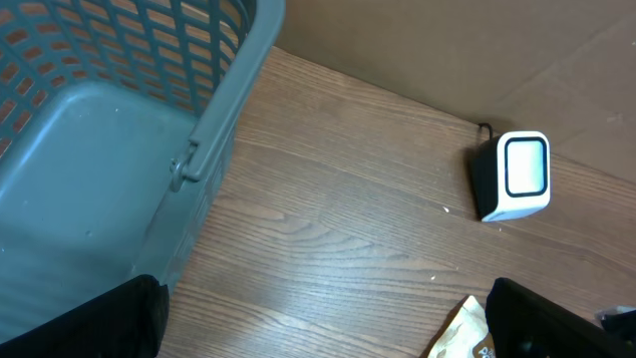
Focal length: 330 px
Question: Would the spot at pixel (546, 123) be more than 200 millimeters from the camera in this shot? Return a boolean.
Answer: True

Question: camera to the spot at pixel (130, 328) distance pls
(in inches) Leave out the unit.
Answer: 3.3

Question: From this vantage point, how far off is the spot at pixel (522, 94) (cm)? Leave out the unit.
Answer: 48.1

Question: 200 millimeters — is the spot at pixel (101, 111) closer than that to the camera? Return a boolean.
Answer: False

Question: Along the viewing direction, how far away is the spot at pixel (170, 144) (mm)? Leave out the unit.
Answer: 436

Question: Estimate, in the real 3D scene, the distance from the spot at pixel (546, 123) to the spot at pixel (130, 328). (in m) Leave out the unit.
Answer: 0.616

